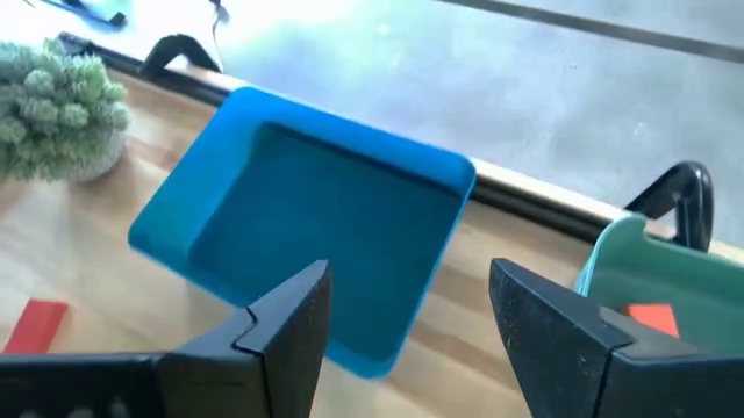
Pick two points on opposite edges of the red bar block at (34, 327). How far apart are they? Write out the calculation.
True span ≈ 3.4 cm
Endpoints: (19, 320), (53, 336)
Apparent span = sqrt((53 - 19)^2 + (336 - 320)^2) = 38 px
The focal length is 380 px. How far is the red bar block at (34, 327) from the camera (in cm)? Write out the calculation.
Depth = focal length * true span / apparent span = 380 * 3.4 / 38 = 34.0 cm
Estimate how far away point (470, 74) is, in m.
1.503
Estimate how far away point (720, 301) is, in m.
0.300
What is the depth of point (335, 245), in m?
0.362
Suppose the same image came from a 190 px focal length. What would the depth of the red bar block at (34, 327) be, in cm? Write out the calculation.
Depth = focal length * true span / apparent span = 190 * 3.4 / 38 = 17.0 cm
